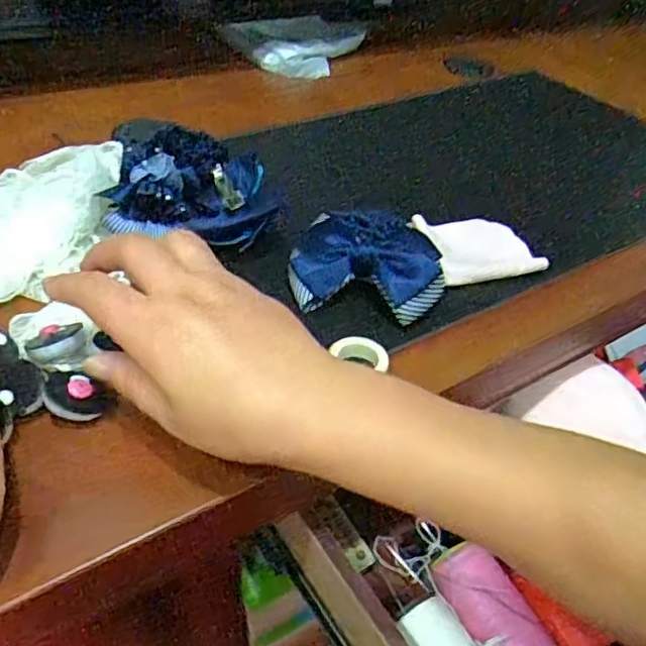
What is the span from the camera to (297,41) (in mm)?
753

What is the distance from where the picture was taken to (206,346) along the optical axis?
10.78 inches

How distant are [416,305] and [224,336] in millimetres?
165

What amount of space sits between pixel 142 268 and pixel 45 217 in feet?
0.532

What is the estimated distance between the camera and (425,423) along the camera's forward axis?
26.6 cm

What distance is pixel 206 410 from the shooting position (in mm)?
272

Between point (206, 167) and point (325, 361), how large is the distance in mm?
267

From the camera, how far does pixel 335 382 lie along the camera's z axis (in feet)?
0.901

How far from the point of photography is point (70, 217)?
422mm

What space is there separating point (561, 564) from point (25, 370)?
29.7cm

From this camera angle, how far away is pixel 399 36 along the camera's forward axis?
77.8 centimetres

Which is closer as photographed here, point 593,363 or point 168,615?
point 593,363

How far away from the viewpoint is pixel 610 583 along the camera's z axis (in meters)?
0.241

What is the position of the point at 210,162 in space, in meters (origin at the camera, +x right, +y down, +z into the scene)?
(-0.089, -0.127, 0.488)

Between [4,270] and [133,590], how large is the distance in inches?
23.30

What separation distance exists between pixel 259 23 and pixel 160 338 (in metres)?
0.607

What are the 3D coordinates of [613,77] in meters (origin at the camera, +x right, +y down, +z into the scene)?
(0.490, -0.415, 1.041)

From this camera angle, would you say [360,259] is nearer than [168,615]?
Yes

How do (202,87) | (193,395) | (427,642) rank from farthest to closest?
1. (202,87)
2. (427,642)
3. (193,395)

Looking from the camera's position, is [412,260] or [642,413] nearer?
[412,260]

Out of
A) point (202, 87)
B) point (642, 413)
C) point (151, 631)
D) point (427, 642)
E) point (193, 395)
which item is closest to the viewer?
point (193, 395)

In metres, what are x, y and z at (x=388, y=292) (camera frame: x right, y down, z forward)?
(0.043, -0.020, 0.405)

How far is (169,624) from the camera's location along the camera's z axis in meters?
0.834
